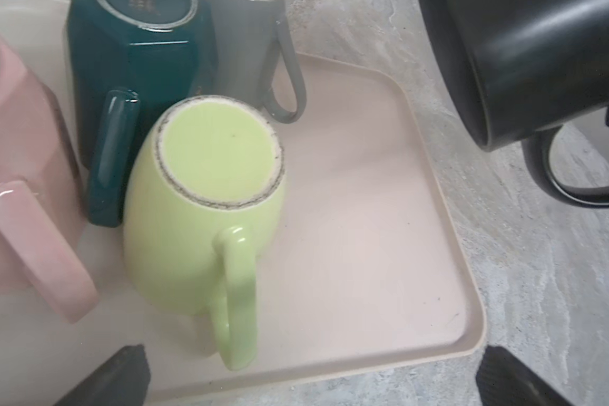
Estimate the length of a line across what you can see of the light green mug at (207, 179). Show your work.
Real size: about 11.6 cm
Endpoints: (183, 313), (223, 96)
Size in the image = sqrt((223 - 183)^2 + (313 - 96)^2) = 221 px
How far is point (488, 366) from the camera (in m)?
0.088
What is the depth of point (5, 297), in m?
0.182
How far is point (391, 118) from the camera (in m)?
0.378
